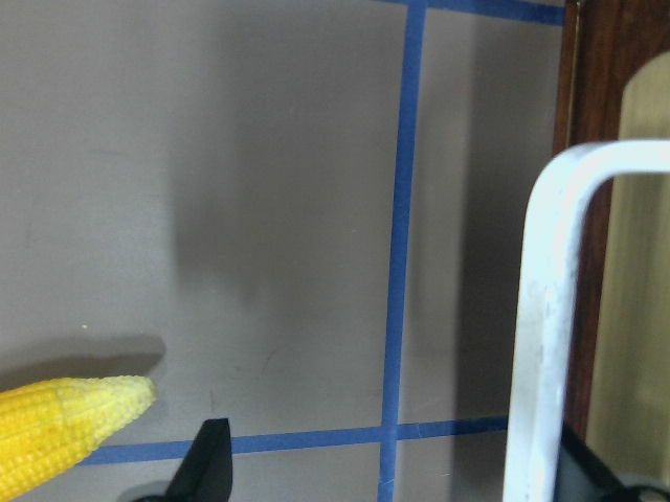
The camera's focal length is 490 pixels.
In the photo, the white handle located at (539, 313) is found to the right of the gripper.
